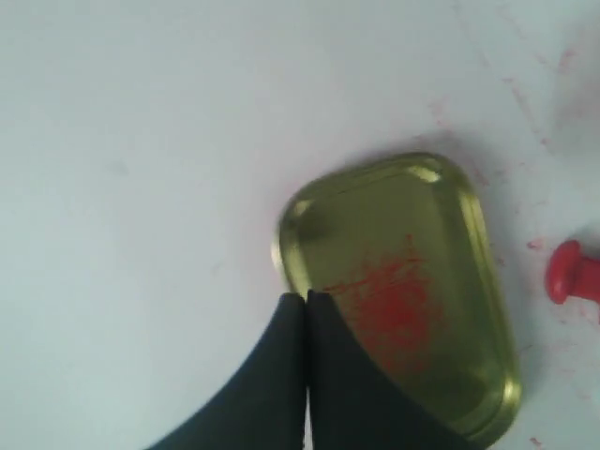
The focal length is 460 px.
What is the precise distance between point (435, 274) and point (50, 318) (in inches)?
6.13

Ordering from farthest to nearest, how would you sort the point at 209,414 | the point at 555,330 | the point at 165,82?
the point at 555,330, the point at 165,82, the point at 209,414

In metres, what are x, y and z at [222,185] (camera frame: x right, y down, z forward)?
(-0.031, -0.008, 0.188)

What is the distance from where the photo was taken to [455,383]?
8.08 inches

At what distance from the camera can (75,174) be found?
177 millimetres

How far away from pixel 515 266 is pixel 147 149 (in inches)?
6.43

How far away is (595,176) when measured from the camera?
0.675 feet

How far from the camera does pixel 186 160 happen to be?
184 mm

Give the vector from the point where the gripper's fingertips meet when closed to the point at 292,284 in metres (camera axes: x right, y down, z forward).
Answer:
(-0.004, 0.001, 0.068)

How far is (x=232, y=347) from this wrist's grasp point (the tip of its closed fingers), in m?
0.087

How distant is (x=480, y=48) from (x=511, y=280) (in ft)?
0.329

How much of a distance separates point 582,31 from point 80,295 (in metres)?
0.232

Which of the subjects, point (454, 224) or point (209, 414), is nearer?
point (209, 414)

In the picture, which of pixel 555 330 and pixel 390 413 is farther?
pixel 555 330

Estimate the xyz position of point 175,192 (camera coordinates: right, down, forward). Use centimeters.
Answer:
(-4.9, -0.5, 18.5)

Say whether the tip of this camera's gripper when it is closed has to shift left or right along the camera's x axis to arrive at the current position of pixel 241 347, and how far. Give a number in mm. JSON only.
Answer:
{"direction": "left", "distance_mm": 26}

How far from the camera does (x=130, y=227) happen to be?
0.183 metres

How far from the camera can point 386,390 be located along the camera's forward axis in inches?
2.94

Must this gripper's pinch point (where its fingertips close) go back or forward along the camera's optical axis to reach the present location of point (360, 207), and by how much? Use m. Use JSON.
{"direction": "forward", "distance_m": 0.067}

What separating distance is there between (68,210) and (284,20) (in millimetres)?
113

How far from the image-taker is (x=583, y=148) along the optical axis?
0.665ft

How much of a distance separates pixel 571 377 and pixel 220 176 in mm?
185

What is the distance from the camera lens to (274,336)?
9.3 centimetres

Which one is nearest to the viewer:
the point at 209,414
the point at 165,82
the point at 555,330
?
the point at 209,414

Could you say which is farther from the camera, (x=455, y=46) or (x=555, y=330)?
(x=555, y=330)

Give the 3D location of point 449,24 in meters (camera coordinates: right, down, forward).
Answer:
(0.060, -0.072, 0.186)

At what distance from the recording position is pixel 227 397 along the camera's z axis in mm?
72
